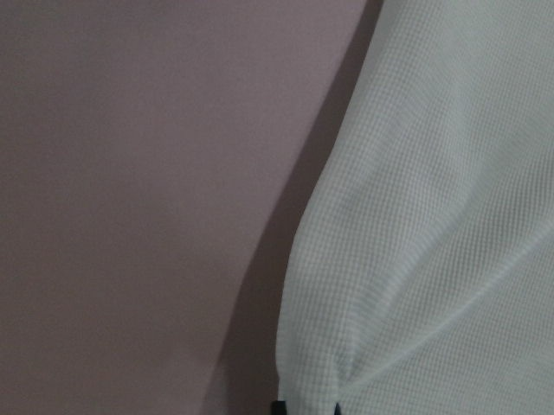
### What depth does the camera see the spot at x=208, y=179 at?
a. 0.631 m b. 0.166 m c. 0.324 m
b

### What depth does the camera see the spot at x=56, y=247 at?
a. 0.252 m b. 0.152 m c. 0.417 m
b

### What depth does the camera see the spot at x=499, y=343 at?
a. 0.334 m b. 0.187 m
b

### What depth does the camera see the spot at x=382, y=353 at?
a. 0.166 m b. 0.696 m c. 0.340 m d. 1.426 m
a

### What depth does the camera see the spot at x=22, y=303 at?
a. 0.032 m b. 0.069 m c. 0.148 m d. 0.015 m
c

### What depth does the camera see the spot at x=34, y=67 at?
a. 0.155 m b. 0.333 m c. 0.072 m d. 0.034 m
a

